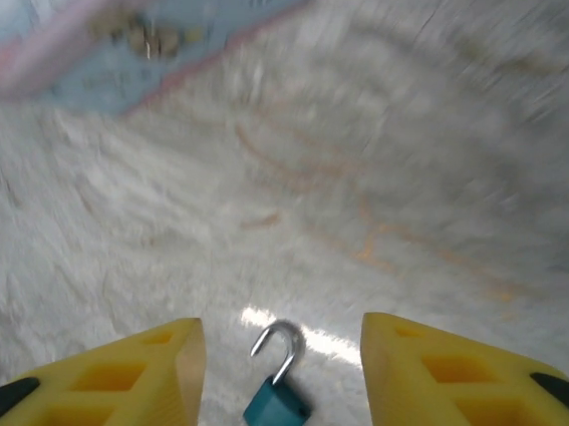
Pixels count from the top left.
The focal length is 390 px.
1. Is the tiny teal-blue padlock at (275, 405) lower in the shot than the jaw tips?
Yes.
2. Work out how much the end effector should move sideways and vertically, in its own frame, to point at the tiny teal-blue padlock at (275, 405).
The alignment correction needed for the tiny teal-blue padlock at (275, 405) in gripper coordinates is 0.002 metres left and 0.090 metres down.
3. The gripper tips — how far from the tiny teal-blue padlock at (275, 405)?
Right now, the tiny teal-blue padlock at (275, 405) is 0.101 metres from the gripper tips.
